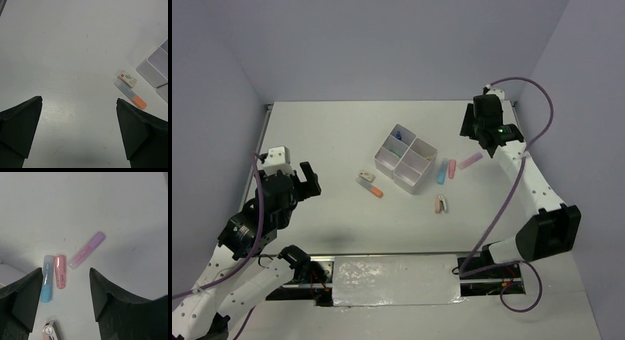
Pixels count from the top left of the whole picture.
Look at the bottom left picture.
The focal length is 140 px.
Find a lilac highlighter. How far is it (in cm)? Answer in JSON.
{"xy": [86, 250], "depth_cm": 35.9}
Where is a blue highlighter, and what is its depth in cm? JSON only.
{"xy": [47, 277], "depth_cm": 35.1}
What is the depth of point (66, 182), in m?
0.368
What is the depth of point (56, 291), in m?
0.362
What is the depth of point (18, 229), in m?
0.371
